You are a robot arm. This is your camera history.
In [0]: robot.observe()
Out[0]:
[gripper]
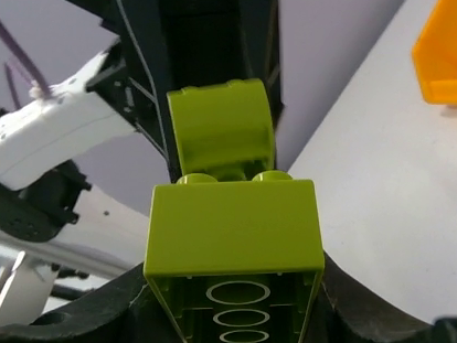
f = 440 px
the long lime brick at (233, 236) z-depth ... 83 millimetres
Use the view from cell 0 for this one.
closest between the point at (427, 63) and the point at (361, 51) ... the point at (427, 63)
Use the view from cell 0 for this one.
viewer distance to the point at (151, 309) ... 83 millimetres
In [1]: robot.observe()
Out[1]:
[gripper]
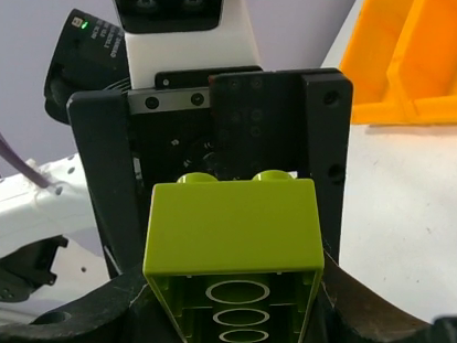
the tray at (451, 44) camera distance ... 491 millimetres
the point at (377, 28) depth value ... 586 millimetres
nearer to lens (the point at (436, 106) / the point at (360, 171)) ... the point at (436, 106)
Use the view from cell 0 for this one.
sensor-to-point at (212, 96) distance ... 135 millimetres
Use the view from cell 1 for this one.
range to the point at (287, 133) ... 196 millimetres
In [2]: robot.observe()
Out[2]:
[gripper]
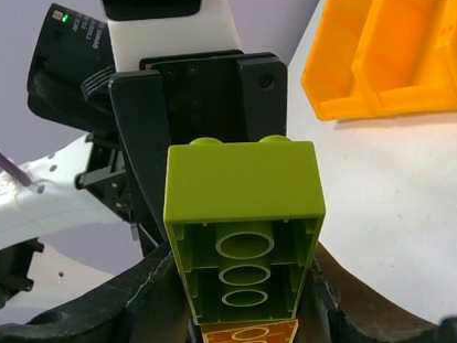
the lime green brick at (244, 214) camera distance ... 87 millimetres
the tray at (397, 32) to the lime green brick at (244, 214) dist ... 499 millimetres
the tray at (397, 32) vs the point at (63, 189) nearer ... the point at (63, 189)
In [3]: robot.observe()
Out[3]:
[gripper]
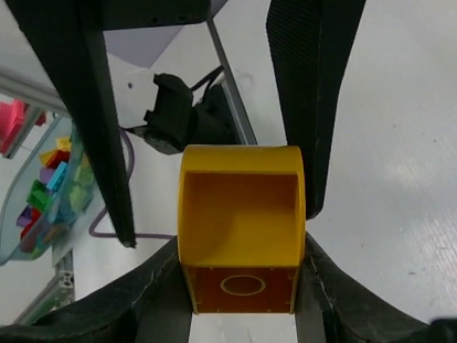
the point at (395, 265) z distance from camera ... 388 millimetres
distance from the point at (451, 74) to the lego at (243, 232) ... 362 millimetres
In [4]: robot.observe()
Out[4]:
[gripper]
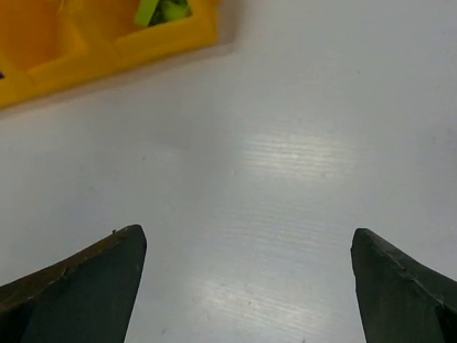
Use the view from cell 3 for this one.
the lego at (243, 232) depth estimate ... 125 millimetres
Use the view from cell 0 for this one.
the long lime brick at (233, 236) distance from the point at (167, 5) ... 154 millimetres
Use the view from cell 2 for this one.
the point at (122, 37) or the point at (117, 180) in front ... the point at (122, 37)
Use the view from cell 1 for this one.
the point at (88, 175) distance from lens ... 175 millimetres
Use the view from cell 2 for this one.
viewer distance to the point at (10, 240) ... 402 millimetres
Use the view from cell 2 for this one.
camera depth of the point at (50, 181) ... 356 millimetres
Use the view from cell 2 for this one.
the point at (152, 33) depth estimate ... 193 millimetres
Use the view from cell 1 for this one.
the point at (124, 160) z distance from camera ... 177 millimetres
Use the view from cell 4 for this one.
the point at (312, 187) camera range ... 382 millimetres
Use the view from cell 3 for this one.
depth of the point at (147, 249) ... 721 millimetres
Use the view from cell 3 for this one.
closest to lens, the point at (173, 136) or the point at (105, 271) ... the point at (173, 136)
